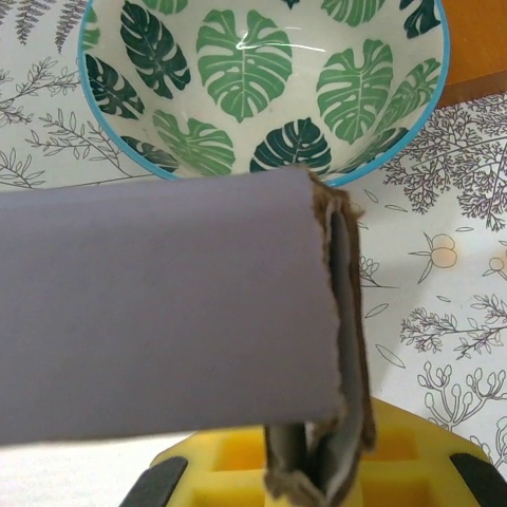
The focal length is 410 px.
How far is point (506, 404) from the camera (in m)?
0.159
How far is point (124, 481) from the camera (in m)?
0.147
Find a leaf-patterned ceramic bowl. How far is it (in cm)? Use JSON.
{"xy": [268, 86], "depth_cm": 18.3}
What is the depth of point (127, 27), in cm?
14.8
